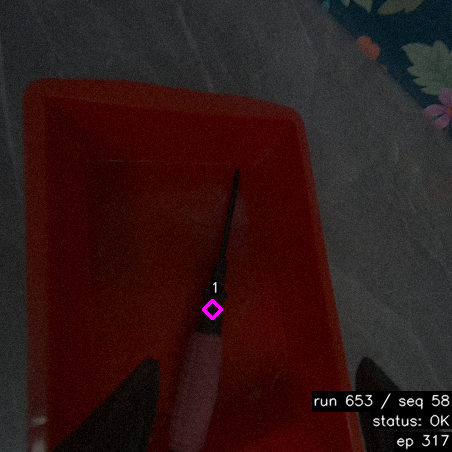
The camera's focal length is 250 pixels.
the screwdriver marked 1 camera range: 6.0 inches
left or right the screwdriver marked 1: Left
